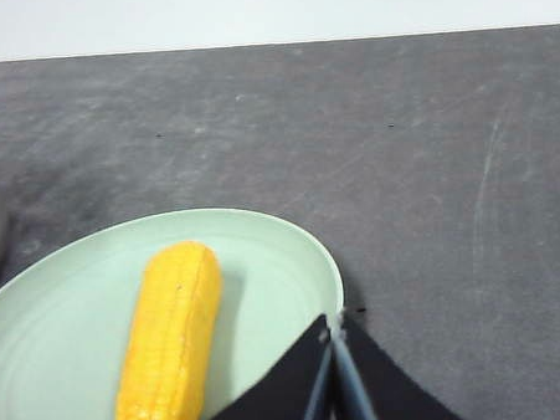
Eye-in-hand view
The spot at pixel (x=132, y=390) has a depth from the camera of 24.3 centimeters.
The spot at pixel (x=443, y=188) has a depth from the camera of 40.6 centimeters.
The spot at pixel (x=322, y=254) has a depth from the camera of 31.9 centimeters.
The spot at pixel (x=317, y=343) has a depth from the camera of 11.1 centimeters.
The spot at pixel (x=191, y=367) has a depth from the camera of 25.5 centimeters.
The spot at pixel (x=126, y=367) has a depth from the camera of 25.6 centimeters.
